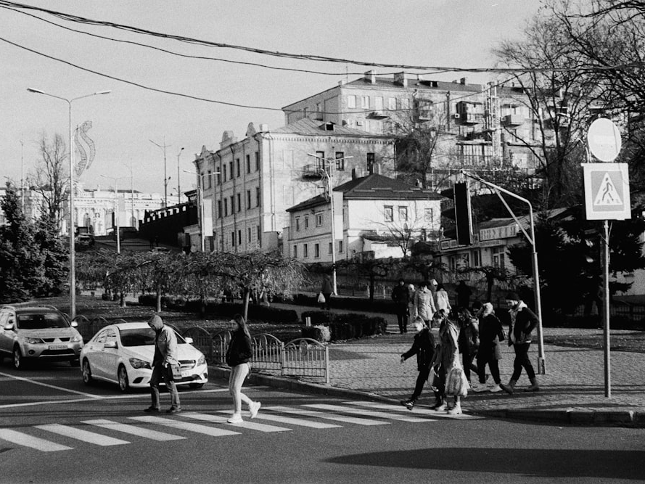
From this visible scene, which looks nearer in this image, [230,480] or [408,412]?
[230,480]

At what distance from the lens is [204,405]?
1787 cm

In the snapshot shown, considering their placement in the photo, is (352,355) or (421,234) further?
(421,234)

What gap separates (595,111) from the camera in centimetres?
2925

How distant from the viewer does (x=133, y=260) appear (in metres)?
43.3

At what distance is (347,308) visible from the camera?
4738cm

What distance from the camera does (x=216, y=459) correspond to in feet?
38.6

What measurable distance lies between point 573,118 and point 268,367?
1973cm

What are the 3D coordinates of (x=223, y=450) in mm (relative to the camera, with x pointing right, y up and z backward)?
(-1299, -2722, -12498)

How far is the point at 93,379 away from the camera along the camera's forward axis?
22.1 m

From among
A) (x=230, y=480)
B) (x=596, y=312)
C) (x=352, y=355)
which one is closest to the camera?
(x=230, y=480)

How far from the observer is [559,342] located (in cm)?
2875

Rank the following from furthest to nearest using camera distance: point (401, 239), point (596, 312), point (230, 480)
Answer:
point (401, 239)
point (596, 312)
point (230, 480)

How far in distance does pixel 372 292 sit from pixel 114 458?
3894 centimetres

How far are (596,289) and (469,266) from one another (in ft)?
62.1

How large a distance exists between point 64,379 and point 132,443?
1087cm

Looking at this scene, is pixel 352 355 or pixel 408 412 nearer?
pixel 408 412

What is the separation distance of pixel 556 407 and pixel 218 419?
5.61 meters

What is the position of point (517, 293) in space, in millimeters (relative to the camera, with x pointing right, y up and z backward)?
(8686, -2293, -42579)

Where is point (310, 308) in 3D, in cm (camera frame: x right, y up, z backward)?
(-63, -336, -4866)

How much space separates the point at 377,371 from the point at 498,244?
130 feet

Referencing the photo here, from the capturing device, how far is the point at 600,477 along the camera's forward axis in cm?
1015

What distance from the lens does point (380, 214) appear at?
74.7 meters
